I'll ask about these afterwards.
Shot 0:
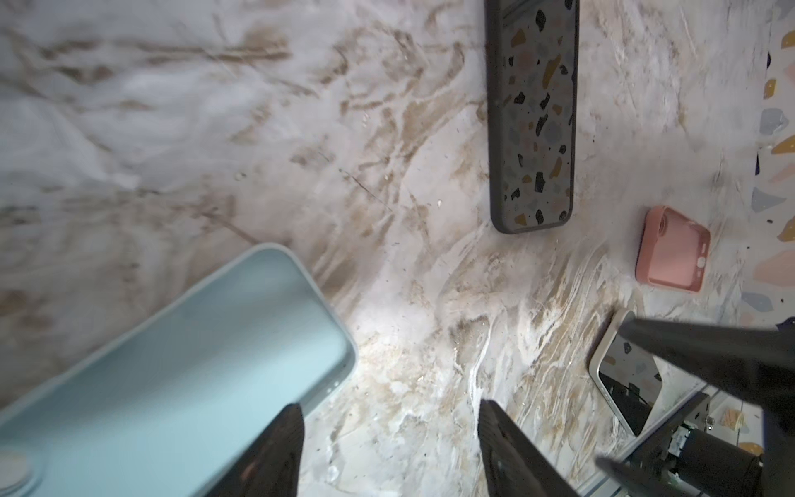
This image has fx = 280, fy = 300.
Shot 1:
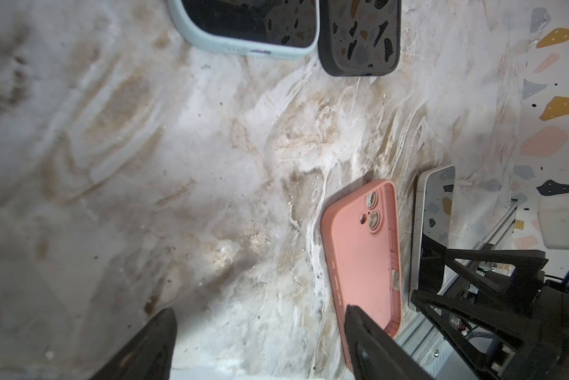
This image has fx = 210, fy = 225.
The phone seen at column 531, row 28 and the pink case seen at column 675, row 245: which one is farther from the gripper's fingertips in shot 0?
pink case
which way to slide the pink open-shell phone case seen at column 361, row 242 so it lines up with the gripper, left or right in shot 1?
left
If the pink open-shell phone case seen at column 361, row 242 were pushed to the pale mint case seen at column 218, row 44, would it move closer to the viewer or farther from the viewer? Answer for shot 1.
closer
